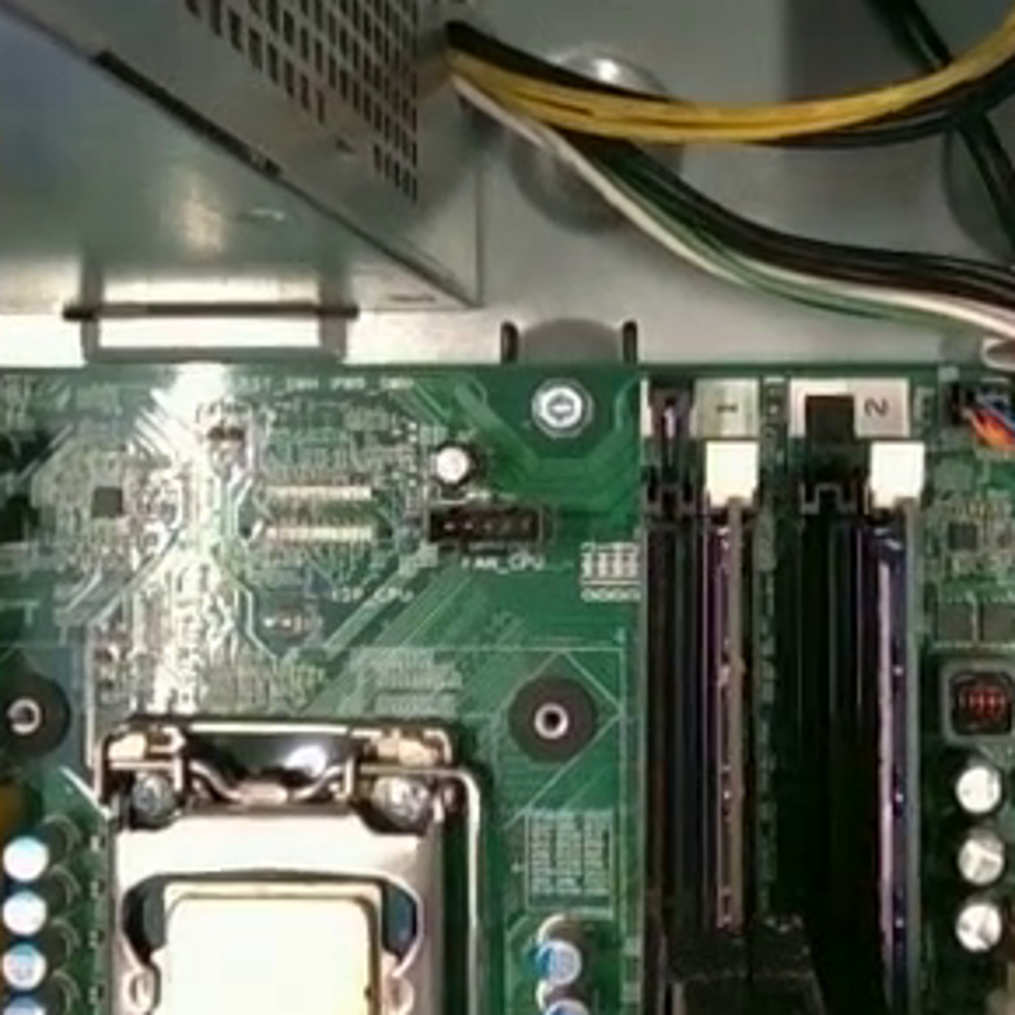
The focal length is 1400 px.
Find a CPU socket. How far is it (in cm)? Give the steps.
Pixel: (299, 964)
Endpoints: (115, 961), (479, 950)
Apparent size = √((479 - 115)² + (961 - 950)²) = 364 px
Real size ≈ 4.9 cm
Distance from the camera = focal length · real size / apparent size = 1400 · 4.9 / 364 = 18.8 cm
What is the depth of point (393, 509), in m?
0.194
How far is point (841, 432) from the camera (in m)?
0.186
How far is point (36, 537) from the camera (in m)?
0.196
